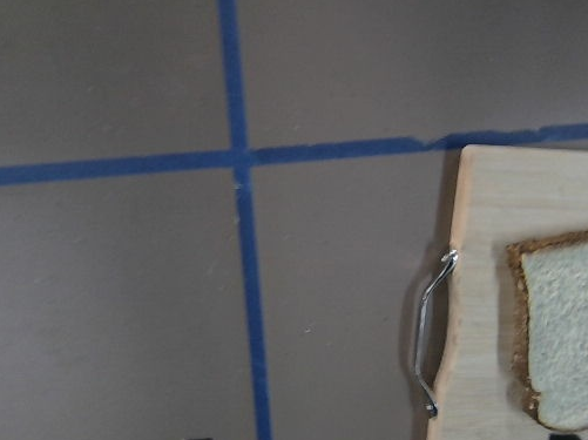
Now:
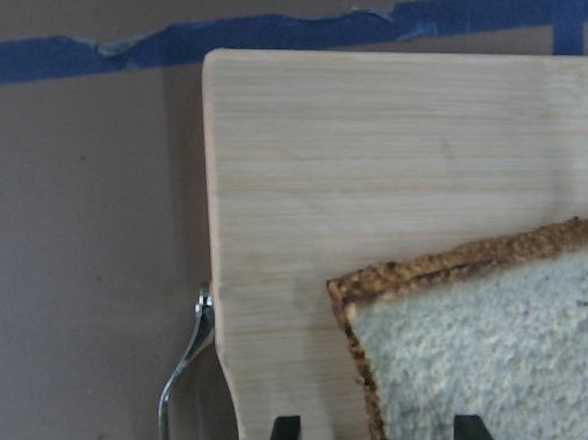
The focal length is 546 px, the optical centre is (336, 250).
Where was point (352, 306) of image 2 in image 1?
[523, 254]
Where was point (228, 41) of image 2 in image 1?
[472, 141]
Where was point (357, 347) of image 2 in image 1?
[522, 273]
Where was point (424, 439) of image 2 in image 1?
[544, 320]
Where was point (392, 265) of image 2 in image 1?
[534, 240]
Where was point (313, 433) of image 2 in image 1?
[490, 319]
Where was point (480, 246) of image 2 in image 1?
[573, 233]
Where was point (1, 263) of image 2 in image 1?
[364, 231]
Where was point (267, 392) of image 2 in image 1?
[473, 296]
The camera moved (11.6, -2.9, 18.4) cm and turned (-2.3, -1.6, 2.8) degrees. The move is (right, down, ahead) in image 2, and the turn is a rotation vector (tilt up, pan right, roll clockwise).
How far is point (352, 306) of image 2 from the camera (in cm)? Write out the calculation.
Same point in image 1: (523, 254)
Lens distortion: small
Corrected for the turn = (523, 254) rotated by (2.3, 1.6, -2.8) degrees = (540, 222)
Parallax in x = 540 - 352 = 188 px
Pixels from centre = 540 - 336 = 204 px
Depth = (focal length * move right - pixels from centre * move ahead) / parallax = (546 * 11.6 - 204 * 18.4) / 188 = (6333.6 - 3753.6) / 188 = 2580 / 188 = 13.7 cm
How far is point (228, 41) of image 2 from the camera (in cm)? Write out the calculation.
Same point in image 1: (472, 141)
Lens distortion: small
Corrected for the turn = (472, 141) rotated by (2.3, 1.6, -2.8) degrees = (483, 110)
Parallax in x = 483 - 228 = 255 px
Pixels from centre = 483 - 336 = 147 px
Depth = (focal length * move right - pixels from centre * move ahead) / parallax = (546 * 11.6 - 147 * 18.4) / 255 = (6333.6 - 2704.8) / 255 = 3628.8 / 255 = 14.2 cm
